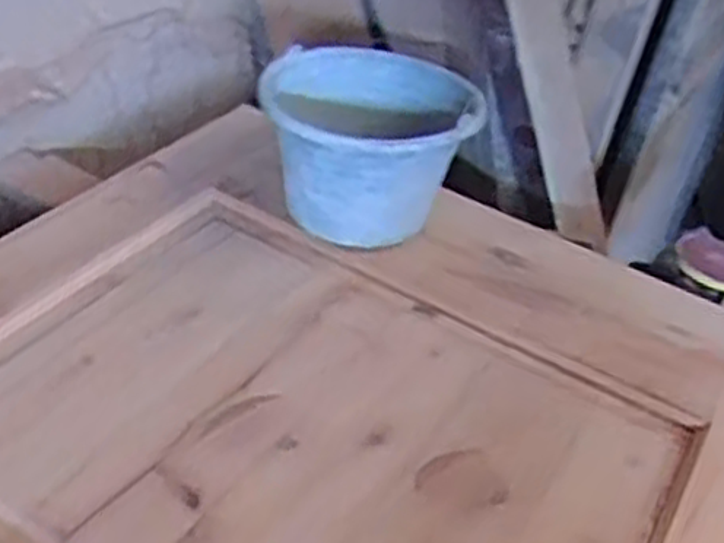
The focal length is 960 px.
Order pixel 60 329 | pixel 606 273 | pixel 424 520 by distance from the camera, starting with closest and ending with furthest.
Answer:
pixel 424 520
pixel 60 329
pixel 606 273

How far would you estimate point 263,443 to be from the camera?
847mm

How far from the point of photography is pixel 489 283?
1082mm

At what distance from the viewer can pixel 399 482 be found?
853 mm

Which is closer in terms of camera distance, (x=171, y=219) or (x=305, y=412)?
(x=305, y=412)

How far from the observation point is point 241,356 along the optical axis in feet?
3.05

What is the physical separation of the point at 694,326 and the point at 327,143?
477 millimetres

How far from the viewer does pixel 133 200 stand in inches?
45.23

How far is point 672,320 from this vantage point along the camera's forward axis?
1108 millimetres

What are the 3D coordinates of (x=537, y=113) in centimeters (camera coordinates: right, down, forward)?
(26.9, -24.3, 147.5)

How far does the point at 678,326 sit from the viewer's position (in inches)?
43.44

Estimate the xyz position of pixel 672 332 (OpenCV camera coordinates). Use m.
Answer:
(0.349, 0.068, 1.090)

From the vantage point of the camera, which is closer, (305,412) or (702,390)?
(305,412)

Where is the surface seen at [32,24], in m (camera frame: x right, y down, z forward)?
(-0.421, -0.317, 1.208)

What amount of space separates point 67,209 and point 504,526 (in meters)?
0.60

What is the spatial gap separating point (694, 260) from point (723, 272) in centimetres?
4.1

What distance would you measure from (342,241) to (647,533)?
0.46 m

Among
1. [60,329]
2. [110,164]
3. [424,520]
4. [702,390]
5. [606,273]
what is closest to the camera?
[424,520]

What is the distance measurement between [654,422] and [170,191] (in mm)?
621

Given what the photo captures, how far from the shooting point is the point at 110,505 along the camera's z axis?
0.78 meters

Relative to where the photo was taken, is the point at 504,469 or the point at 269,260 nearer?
the point at 504,469

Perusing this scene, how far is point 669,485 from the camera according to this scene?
903mm

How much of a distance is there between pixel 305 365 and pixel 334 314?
4.15 inches
